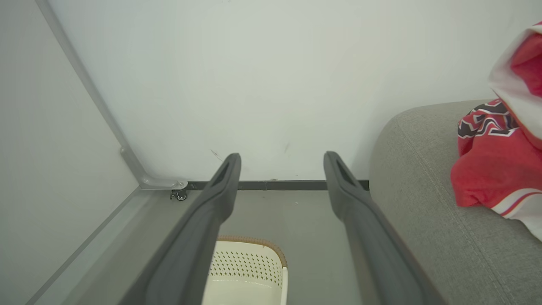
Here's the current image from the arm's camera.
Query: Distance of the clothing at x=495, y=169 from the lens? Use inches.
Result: 8.0
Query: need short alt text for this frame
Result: Gripper above a basket beside grey upholstered furniture
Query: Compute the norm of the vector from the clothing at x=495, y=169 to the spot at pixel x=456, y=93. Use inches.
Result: 15.0
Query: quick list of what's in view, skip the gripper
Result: basket, grey upholstered furniture, red and white garment, wall, floor, white panel on a caster
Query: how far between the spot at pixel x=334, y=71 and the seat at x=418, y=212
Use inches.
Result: 14.0
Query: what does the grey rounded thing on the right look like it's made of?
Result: It looks like it's covered in woven grey fabric.
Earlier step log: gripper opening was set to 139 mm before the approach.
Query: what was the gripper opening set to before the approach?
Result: It was set to 139 mm.
